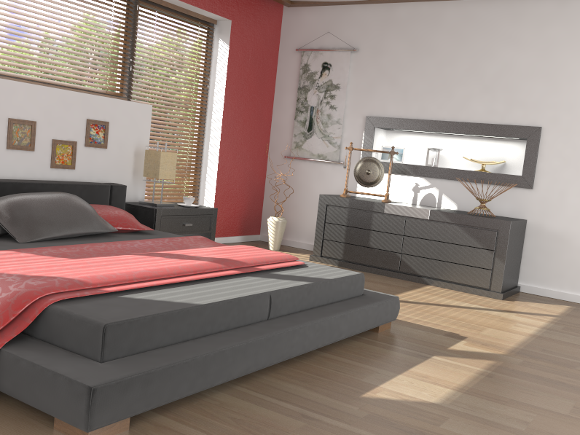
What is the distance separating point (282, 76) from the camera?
667 cm

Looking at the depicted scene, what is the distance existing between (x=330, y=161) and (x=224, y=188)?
1.06 metres

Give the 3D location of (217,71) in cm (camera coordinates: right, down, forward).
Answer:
(-68, -138, 611)

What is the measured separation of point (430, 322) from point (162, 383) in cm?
223

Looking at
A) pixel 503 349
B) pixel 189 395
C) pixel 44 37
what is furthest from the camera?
pixel 44 37

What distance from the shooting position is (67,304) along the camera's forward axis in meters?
2.26

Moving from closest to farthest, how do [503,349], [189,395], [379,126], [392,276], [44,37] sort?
[189,395] → [503,349] → [44,37] → [392,276] → [379,126]

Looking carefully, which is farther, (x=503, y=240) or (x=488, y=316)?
(x=503, y=240)

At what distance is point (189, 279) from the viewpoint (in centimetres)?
282

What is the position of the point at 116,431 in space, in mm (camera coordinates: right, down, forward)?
(-532, 659, 1985)

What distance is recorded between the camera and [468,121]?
5614 mm

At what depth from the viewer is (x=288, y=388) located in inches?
99.8

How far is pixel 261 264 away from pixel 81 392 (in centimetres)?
157

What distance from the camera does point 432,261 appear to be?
17.1 feet

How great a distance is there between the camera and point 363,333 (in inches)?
138

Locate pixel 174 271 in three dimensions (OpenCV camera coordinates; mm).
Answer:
(-507, 237, 2838)

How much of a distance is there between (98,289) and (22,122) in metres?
2.27

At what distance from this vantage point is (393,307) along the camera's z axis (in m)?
3.59

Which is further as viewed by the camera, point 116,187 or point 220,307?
point 116,187

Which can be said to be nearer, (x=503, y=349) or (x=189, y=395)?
(x=189, y=395)

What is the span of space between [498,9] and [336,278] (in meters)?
3.33

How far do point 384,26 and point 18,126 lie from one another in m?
3.41

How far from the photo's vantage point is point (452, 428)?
2313 mm
